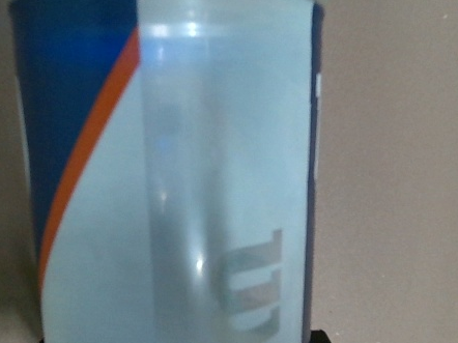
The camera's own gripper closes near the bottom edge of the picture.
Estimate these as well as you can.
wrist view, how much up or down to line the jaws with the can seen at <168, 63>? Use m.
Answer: up: 0.096 m
